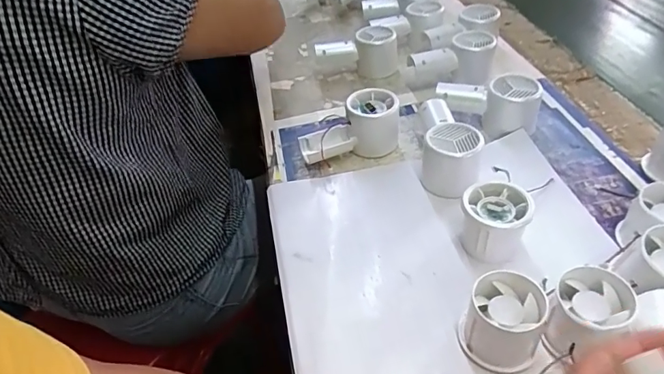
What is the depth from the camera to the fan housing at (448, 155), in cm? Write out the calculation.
Edge pixels: (452, 122), (452, 198)
Physical size across the line of sight ≈ 7.7 cm
Size in the image = 198 - 122 = 76 px
Focal length ≈ 480 px
Depth = focal length * physical size / size in the image = 480 * 7.7 / 76 = 48.6 cm
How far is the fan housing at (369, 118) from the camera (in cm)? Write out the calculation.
Edge pixels: (372, 87), (372, 158)
Physical size across the line of sight ≈ 7.9 cm
Size in the image = 158 - 87 = 71 px
Depth = focal length * physical size / size in the image = 480 * 7.9 / 71 = 53.4 cm
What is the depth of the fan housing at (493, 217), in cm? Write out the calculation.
Edge pixels: (497, 181), (497, 263)
Physical size across the line of sight ≈ 7.2 cm
Size in the image = 263 - 181 = 82 px
Depth = focal length * physical size / size in the image = 480 * 7.2 / 82 = 42.1 cm
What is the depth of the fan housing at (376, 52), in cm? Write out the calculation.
Edge pixels: (376, 25), (376, 79)
Physical size across the line of sight ≈ 7.5 cm
Size in the image = 79 - 25 = 54 px
Depth = focal length * physical size / size in the image = 480 * 7.5 / 54 = 66.7 cm
